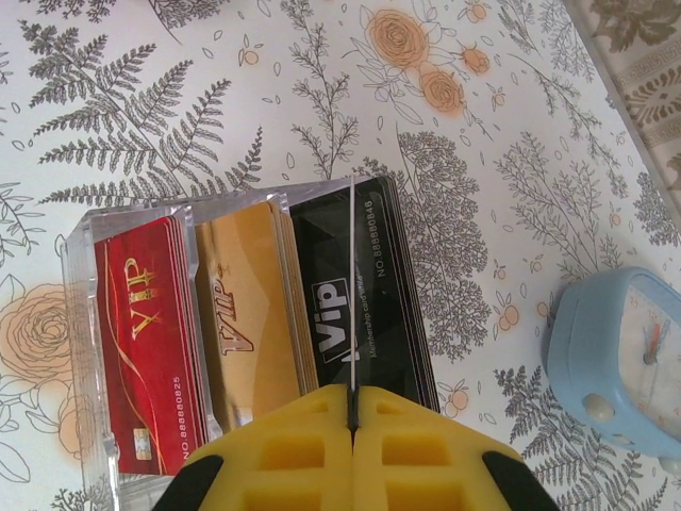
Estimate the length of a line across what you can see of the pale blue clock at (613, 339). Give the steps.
Real size ≈ 9.5 cm
Opposite edges: (613, 269), (613, 443)
Size in pixels = 443 − 269 = 174 px
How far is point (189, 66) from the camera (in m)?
0.205
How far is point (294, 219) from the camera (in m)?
0.160
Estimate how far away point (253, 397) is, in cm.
14.4
